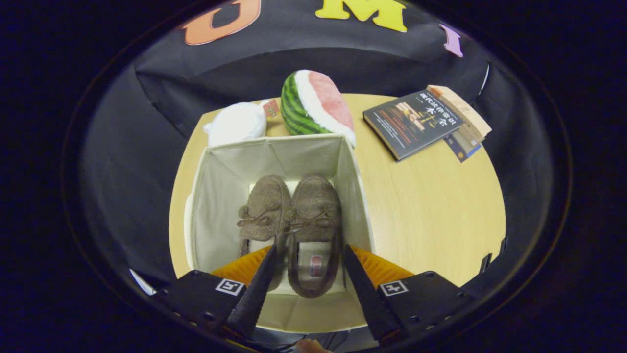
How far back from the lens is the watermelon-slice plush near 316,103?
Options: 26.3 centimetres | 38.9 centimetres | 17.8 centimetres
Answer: 26.3 centimetres
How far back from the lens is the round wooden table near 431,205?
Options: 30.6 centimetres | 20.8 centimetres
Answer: 30.6 centimetres
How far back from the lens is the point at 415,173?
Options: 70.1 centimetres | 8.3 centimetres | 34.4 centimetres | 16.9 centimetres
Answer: 34.4 centimetres
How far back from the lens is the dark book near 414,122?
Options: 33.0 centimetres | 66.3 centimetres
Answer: 33.0 centimetres
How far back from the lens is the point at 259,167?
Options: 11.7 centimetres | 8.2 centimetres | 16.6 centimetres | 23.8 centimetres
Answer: 23.8 centimetres
